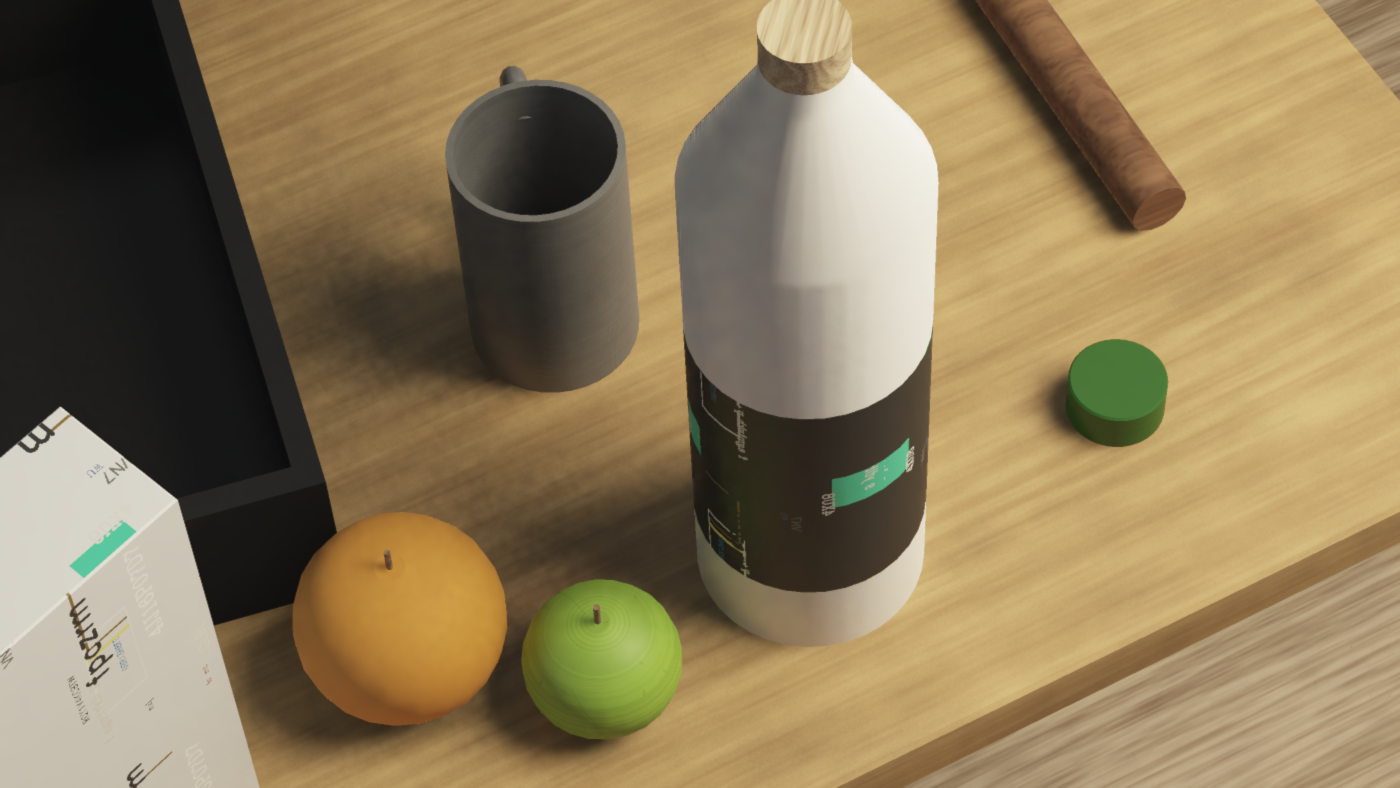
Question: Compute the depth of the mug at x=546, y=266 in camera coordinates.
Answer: 1.34 m

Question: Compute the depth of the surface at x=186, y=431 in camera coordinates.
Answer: 1.40 m

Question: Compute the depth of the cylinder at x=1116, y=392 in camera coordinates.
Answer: 1.38 m

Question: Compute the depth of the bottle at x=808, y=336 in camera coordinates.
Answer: 1.17 m

